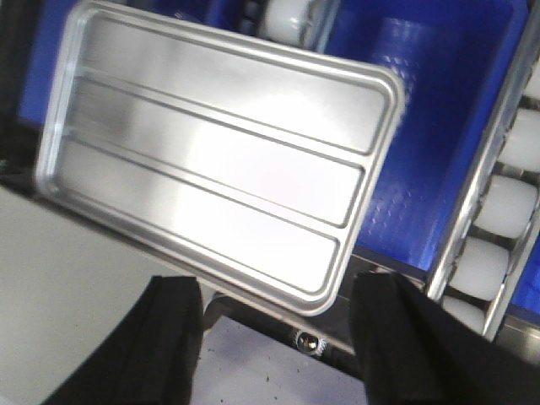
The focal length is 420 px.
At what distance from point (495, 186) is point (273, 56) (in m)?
0.14

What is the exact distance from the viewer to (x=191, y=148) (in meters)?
0.26

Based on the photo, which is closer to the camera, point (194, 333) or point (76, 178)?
point (194, 333)

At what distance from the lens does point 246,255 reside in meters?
0.25

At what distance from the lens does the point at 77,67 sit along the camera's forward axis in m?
0.29

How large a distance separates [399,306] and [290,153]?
0.16m

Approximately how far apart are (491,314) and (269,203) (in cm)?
13.3

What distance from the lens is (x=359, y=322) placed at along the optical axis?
0.10m

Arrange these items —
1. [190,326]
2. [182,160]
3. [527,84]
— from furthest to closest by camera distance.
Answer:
[182,160] → [527,84] → [190,326]

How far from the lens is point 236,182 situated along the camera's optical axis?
25.1cm

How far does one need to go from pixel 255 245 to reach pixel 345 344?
7.7 centimetres

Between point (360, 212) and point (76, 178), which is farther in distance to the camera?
point (76, 178)

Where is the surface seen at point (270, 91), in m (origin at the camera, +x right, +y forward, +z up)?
(0.000, 0.245, 0.057)

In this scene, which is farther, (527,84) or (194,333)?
(527,84)

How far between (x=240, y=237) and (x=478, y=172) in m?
0.14

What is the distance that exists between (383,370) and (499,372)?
0.066 feet

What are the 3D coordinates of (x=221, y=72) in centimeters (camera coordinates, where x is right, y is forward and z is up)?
(-2.9, 25.5, 7.1)

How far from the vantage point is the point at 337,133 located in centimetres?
23.2

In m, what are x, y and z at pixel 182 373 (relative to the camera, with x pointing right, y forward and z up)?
(-0.017, 0.082, -0.036)

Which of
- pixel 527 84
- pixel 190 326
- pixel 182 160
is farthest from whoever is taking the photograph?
pixel 182 160

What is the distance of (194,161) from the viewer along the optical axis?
10.23 inches

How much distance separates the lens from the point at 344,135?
230mm

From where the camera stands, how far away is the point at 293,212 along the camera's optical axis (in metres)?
0.24
